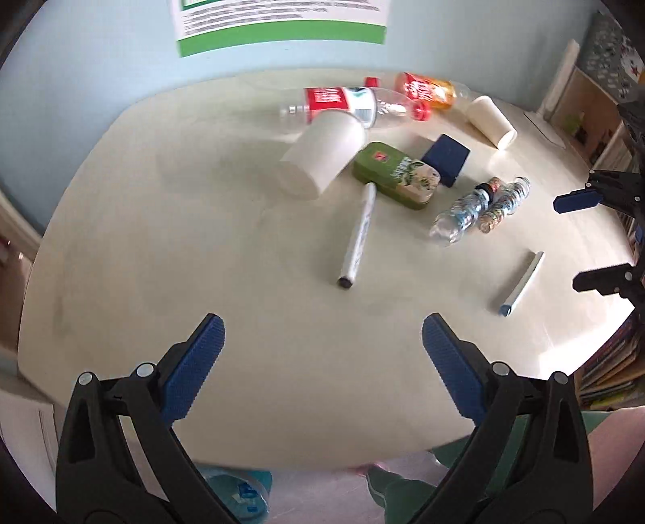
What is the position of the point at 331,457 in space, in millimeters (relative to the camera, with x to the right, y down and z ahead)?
(5, 146, 132)

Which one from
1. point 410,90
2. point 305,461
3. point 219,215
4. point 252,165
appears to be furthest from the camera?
point 410,90

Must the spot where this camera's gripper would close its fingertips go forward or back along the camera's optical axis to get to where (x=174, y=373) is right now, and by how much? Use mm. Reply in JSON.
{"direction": "back", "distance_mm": 69}

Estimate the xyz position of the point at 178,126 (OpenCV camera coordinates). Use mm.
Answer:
(-262, -226, 346)

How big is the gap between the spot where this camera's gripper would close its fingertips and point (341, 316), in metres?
0.063

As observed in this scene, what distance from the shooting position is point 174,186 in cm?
26.2

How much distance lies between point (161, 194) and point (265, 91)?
307 mm

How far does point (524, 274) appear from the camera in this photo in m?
0.215

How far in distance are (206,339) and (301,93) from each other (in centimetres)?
30.1

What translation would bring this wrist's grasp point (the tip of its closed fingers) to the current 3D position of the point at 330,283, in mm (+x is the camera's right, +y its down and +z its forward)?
(5, -9, 74)

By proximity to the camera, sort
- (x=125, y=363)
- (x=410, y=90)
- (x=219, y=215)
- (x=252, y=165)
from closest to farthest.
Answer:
1. (x=125, y=363)
2. (x=219, y=215)
3. (x=252, y=165)
4. (x=410, y=90)

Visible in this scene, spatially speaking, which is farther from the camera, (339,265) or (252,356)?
(339,265)

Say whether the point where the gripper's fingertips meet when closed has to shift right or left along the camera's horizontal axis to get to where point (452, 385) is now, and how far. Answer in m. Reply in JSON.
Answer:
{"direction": "right", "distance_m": 0.046}

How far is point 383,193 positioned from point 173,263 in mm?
229

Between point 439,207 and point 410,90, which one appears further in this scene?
point 410,90

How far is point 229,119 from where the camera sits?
0.346 metres

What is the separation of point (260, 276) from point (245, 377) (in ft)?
0.278

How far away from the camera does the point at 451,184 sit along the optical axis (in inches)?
10.50

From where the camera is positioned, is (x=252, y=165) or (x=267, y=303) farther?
(x=252, y=165)

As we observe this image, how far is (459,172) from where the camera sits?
0.867 feet

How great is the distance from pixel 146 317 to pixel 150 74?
640mm

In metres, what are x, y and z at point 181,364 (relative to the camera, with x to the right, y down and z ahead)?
(-0.047, 0.037, 0.066)

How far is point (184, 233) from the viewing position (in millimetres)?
225

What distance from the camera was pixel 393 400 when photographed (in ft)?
0.512

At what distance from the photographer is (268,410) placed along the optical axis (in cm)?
14.9

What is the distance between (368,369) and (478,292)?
13.0 cm

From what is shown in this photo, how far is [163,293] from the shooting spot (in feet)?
0.623
